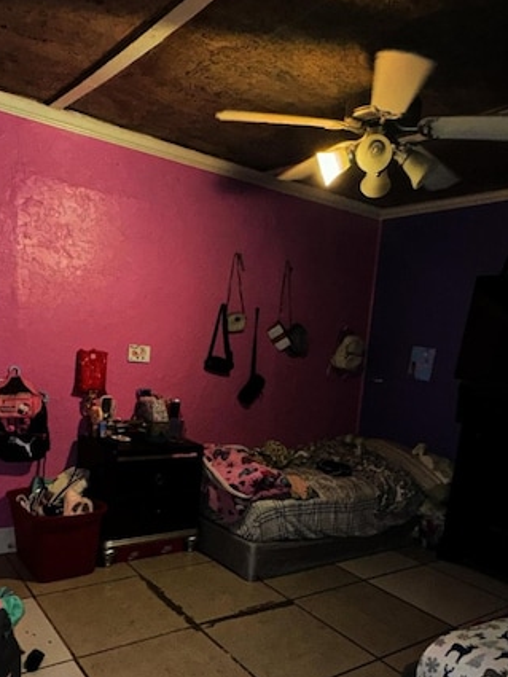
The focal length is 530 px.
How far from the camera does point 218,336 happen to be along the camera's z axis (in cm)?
410

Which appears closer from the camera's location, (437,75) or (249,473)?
(437,75)

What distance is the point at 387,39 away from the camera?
96.0 inches

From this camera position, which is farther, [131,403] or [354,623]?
[131,403]

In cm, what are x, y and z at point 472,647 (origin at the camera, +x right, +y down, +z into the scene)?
(72, 103, 164)

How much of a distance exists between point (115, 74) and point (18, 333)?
1.45 m

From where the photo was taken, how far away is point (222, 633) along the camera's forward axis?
233 centimetres

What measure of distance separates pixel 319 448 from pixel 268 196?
200 cm

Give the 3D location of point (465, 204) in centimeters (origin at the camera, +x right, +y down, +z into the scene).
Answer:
(158, -94, 450)

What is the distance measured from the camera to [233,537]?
10.1 ft

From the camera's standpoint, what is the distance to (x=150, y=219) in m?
3.72

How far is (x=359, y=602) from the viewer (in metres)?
2.81

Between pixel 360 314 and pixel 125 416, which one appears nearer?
pixel 125 416

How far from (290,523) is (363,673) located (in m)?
1.07

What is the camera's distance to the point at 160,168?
378cm

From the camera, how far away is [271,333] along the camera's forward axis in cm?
439

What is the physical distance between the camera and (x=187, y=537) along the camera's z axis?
10.8ft

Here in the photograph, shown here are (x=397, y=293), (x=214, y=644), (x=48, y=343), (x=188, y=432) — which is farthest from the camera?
(x=397, y=293)

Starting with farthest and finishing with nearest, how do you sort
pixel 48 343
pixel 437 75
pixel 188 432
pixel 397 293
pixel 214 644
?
pixel 397 293
pixel 188 432
pixel 48 343
pixel 437 75
pixel 214 644

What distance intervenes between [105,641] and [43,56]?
2721mm

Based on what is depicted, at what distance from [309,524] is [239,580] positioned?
22.5 inches

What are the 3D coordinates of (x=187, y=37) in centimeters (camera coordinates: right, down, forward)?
(-30, -120, 251)

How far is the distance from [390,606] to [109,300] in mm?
2547
